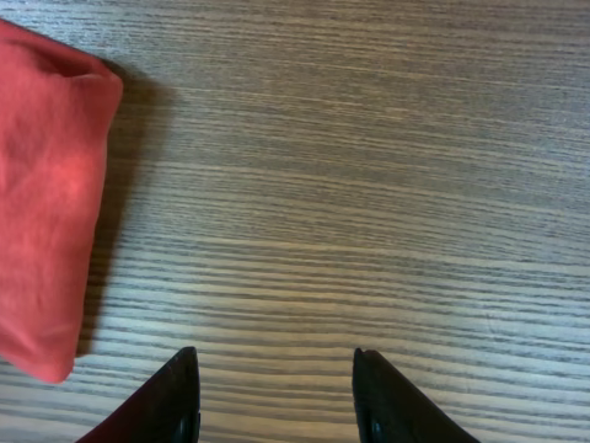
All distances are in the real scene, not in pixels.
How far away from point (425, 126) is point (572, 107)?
5.8 cm

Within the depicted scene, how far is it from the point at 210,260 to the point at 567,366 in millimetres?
183

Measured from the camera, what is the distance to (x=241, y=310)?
0.20 m

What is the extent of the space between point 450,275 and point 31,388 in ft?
0.80

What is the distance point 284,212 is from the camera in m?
0.19

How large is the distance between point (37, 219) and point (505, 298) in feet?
0.69

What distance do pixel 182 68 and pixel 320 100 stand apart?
0.06m

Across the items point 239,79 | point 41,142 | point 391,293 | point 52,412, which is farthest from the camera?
point 52,412

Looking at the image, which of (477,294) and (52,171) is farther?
(477,294)

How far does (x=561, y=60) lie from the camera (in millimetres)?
159

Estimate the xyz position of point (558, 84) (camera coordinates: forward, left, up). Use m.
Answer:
(0.161, -0.106, 0.055)

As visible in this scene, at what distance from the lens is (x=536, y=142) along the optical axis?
16.8cm

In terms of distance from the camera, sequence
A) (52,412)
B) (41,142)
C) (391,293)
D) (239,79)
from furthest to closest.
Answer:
(52,412) → (391,293) → (239,79) → (41,142)

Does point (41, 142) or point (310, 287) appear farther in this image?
point (310, 287)

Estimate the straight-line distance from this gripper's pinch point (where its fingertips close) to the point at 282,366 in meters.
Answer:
0.12

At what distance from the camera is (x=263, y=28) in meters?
0.16

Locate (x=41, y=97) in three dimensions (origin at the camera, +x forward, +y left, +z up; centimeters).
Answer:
(14.2, 9.3, 4.5)

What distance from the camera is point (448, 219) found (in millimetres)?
181

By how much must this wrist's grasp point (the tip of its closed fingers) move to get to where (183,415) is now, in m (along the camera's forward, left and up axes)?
(-0.017, 0.019, -0.004)

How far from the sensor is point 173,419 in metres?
0.07

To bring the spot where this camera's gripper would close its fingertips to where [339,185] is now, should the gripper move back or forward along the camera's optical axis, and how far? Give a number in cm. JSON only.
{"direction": "forward", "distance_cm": 8.5}

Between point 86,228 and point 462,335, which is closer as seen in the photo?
point 86,228

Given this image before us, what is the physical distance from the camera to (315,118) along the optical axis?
173mm

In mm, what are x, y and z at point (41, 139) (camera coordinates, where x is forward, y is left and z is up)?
(149, 97, 31)

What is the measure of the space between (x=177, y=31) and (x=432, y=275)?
0.16 metres

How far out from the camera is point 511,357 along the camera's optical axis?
0.20m

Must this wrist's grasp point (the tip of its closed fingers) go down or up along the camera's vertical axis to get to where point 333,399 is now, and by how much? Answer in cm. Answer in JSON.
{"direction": "down", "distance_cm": 6.1}
